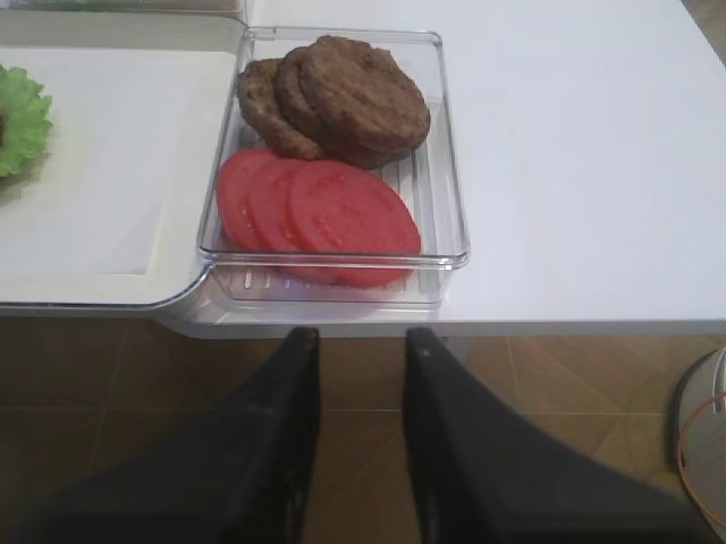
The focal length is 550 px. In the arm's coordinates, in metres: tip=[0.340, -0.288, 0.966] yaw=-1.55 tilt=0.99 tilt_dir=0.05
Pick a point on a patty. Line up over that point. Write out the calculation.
Patty: pixel (255, 85)
Going straight down, the gripper lands at: (376, 507)
Error right in the image ~ -0.068 m
Error up in the image ~ 0.220 m
Image right, in the arm's axes = (cos(yaw), sin(yaw)) = (cos(-1.55), sin(-1.55)) = (0.021, -1.000)
Image up, in the arm's axes = (-sin(yaw), cos(yaw)) = (1.000, 0.021)
Move = error right * image right + error up * image up = -0.068 * (0.021, -1.000) + 0.220 * (1.000, 0.021) = (0.219, 0.073) m
Target = tip + move = (0.340, -0.288) + (0.219, 0.073) = (0.559, -0.215) m
Distance to move = sqrt(0.219**2 + 0.073**2) = 0.231 m
Lined up to begin with (within 0.02 m)? 0.231 >= 0.02, so no
